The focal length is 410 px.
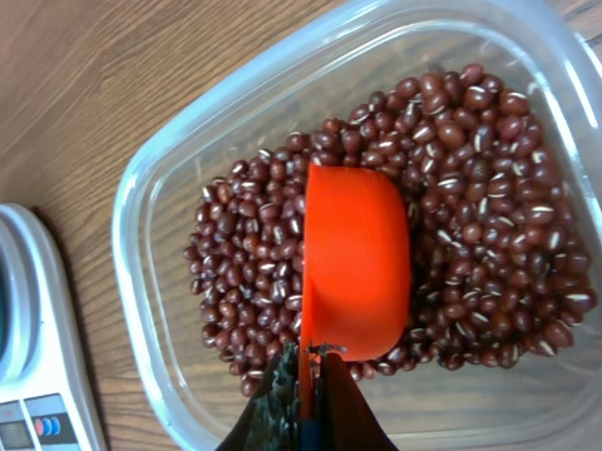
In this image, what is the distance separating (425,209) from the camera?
12.6cm

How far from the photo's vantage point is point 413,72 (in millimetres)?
154

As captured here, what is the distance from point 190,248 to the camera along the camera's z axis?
170 millimetres

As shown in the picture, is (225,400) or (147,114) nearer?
(225,400)

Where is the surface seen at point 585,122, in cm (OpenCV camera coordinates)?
(9.3, -3.4, 12.8)

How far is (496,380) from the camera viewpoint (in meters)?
0.15

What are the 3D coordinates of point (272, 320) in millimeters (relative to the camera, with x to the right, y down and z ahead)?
(-10, 35, 151)

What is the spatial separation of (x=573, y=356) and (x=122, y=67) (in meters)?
0.29

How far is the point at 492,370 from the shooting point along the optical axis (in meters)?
0.15

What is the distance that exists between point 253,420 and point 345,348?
58 millimetres

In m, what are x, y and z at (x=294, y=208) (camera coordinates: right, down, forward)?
(-0.002, -0.006, 0.143)

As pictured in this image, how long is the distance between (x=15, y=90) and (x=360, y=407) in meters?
0.42

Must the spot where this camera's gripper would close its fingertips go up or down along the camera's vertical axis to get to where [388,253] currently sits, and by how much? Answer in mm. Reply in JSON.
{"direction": "up", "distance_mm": 26}

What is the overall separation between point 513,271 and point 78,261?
30.8cm

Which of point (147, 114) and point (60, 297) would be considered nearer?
point (147, 114)

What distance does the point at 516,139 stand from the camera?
0.11 meters

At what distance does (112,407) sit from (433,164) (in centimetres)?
29.5

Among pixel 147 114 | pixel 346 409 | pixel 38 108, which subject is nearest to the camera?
pixel 346 409

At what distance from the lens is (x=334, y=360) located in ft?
0.28

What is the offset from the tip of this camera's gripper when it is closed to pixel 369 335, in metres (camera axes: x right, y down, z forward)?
(0.016, -0.003, 0.022)

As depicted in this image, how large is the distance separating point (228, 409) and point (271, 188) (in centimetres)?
14.7

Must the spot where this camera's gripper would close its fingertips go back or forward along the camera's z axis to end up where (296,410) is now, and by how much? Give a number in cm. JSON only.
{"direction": "back", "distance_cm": 2.7}

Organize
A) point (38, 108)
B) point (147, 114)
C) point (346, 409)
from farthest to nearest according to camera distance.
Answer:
point (38, 108), point (147, 114), point (346, 409)

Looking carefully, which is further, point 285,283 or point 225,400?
point 225,400

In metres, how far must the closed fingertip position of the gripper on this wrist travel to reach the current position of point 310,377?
0.02

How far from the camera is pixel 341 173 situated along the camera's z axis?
128 millimetres

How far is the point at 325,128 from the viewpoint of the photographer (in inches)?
5.56
